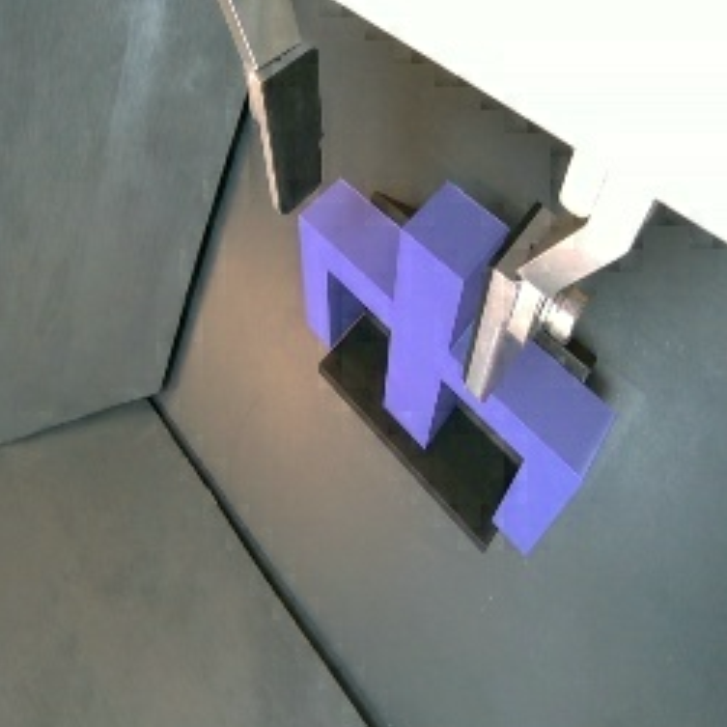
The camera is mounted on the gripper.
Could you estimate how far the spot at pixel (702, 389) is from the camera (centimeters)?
About 20.6 centimeters.

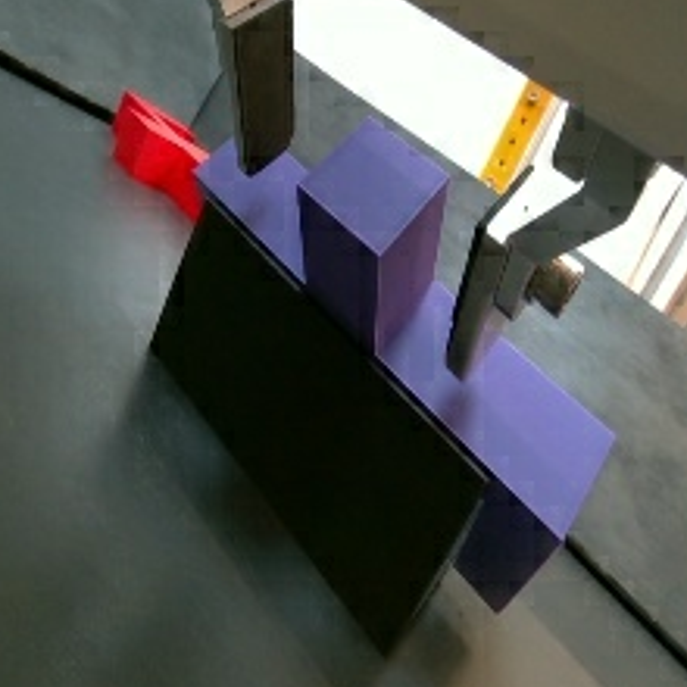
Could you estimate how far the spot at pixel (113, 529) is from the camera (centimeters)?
About 11.1 centimeters.

